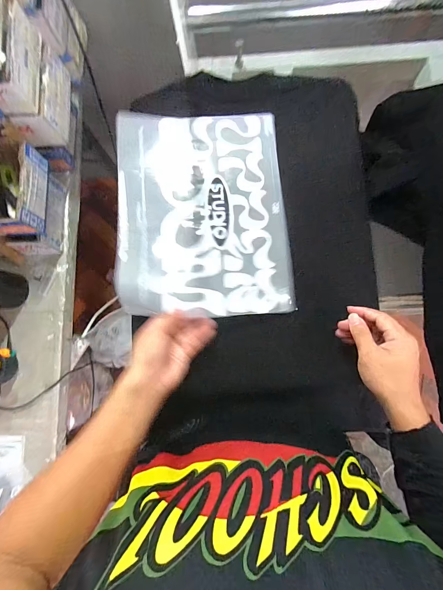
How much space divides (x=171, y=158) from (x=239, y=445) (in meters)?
0.446

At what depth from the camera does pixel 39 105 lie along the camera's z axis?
19.57 inches

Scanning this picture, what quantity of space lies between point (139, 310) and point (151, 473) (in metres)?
0.229

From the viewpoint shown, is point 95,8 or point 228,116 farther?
point 95,8

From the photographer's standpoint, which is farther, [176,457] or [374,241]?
[374,241]

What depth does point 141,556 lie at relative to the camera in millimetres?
183

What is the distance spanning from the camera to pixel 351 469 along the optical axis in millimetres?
279

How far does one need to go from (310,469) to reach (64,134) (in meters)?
0.685

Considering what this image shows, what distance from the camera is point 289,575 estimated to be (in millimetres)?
180

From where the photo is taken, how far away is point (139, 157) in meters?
0.480

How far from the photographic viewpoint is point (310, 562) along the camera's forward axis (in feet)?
0.619

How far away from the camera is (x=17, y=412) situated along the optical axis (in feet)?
1.989

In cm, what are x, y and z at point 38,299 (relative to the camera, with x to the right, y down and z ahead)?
(-40.3, 0.7, 62.8)

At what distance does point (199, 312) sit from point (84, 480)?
24.5cm

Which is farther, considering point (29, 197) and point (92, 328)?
point (92, 328)

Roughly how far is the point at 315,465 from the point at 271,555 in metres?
0.113

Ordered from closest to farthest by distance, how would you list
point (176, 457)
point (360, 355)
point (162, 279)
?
point (176, 457), point (360, 355), point (162, 279)

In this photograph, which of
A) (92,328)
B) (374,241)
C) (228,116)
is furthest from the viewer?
(92,328)

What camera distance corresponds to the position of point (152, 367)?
1.203 ft

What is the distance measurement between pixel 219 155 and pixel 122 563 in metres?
0.514

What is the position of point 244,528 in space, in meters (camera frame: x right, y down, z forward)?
(0.016, 0.166, 0.207)

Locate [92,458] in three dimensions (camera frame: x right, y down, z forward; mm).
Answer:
(-145, 183, 325)

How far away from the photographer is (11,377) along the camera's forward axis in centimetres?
60.8
